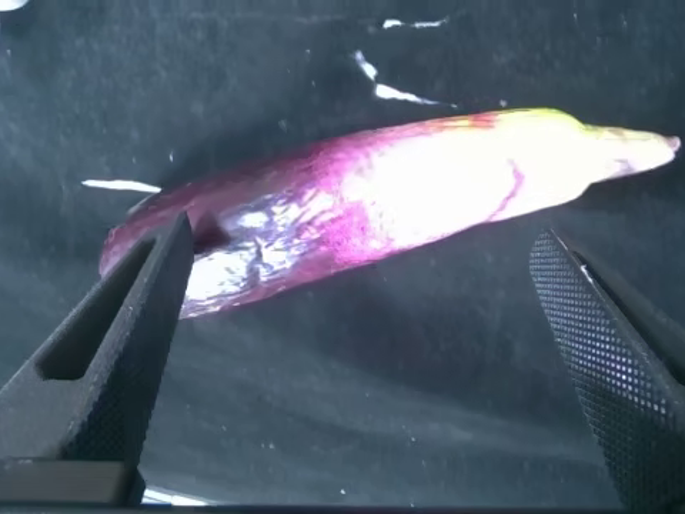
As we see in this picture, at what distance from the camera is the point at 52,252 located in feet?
0.64

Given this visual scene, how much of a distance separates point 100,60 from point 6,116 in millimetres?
50

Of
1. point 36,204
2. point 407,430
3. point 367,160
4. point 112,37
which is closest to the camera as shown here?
point 367,160

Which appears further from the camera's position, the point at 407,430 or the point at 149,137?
the point at 407,430

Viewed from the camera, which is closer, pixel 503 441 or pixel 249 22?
pixel 249 22

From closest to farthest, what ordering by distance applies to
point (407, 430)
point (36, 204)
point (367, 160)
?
point (367, 160) → point (36, 204) → point (407, 430)

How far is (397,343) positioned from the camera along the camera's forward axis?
0.605ft

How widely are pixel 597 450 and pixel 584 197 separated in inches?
4.62

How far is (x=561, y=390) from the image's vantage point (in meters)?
0.18

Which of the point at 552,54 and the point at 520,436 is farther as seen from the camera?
the point at 520,436

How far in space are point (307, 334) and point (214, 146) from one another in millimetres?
84

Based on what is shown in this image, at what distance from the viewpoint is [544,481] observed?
0.692ft

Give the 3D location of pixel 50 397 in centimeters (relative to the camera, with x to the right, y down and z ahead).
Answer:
(-4.8, 2.3, 7.4)

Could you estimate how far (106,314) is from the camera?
0.09 m

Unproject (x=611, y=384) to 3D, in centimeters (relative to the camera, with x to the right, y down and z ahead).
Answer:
(5.2, 2.5, 9.0)

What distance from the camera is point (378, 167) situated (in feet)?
0.38

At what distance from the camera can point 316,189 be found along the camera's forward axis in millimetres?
118

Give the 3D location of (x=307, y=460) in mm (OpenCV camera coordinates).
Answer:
(-18, 107, 241)

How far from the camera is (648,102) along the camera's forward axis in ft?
0.40

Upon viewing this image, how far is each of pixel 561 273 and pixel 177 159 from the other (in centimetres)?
12.6

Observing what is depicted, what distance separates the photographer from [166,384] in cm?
23.1

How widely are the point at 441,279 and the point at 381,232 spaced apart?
0.172ft

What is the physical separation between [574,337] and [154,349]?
0.09m
